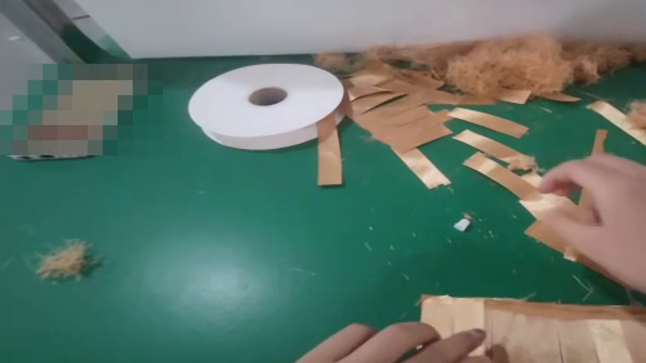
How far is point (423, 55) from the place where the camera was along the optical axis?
44.5 centimetres

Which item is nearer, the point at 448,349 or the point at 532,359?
the point at 448,349

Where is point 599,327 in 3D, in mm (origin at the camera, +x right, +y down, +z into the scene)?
(171, 121, 221)

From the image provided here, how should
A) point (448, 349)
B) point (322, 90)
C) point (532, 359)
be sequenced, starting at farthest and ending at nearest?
1. point (322, 90)
2. point (532, 359)
3. point (448, 349)

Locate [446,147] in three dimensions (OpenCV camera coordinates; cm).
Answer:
(11.5, -4.3, 36.0)

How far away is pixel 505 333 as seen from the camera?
0.762ft

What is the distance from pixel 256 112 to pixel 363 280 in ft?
0.798

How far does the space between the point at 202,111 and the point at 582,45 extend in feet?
1.367

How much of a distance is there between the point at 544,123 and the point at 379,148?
0.164 m

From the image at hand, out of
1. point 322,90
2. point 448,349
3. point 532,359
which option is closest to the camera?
point 448,349

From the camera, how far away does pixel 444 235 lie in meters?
0.293

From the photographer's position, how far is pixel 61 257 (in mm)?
340

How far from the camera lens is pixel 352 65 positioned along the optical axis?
46.9 centimetres

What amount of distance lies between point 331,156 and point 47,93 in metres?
0.324

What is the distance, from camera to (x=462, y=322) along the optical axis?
24.5 cm

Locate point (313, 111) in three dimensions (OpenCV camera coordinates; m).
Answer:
(-0.005, -0.091, 0.406)

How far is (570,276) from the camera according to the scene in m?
0.248

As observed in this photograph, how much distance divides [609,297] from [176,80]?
1.542 ft

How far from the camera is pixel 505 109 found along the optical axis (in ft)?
1.249

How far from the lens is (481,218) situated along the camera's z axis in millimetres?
296

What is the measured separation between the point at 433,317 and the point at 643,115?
1.020ft
